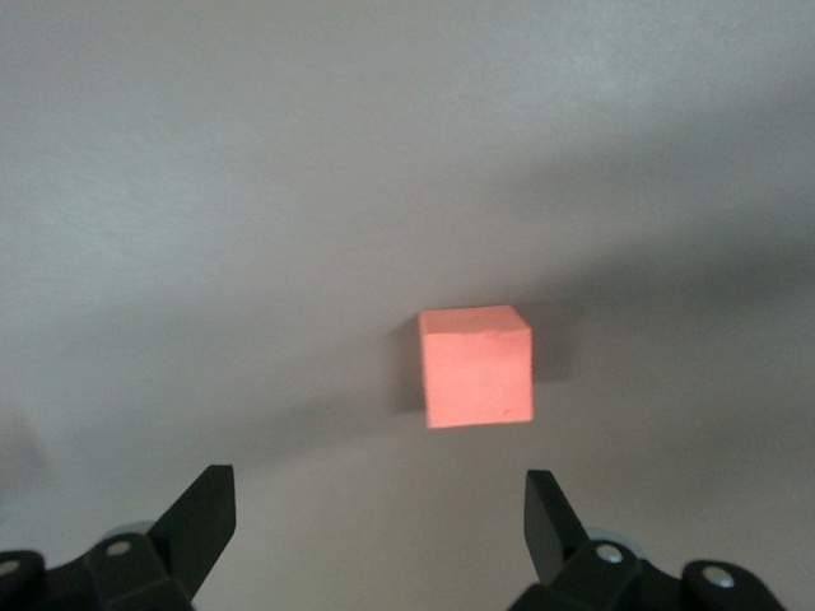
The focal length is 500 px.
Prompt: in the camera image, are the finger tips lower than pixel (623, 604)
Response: No.

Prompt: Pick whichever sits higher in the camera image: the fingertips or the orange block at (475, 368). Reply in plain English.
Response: The orange block at (475, 368) is higher in the camera image.

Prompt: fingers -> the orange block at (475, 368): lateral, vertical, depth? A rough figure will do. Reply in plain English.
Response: Relative to the jaws and in their own frame, the orange block at (475, 368) is 48 millimetres to the right, 17 millimetres up and 127 millimetres forward.

